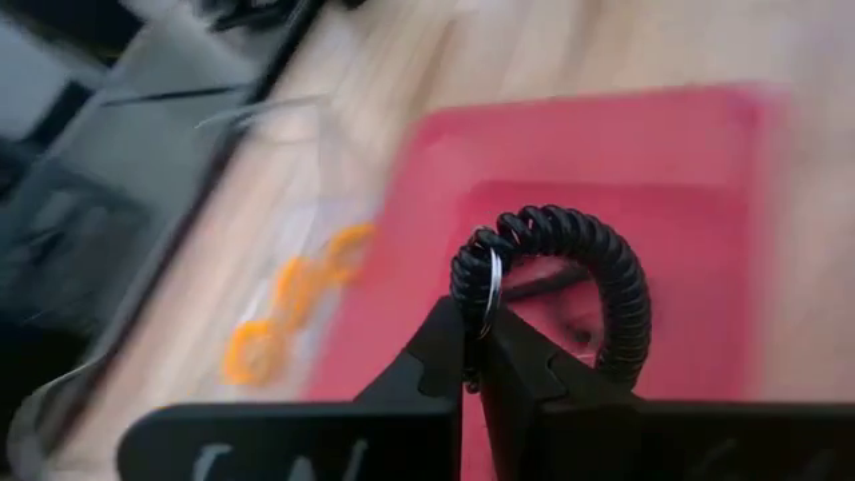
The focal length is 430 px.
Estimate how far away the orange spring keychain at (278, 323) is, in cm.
34.5
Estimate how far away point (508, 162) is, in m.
0.285
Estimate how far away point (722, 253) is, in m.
0.224
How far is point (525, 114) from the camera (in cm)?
24.3
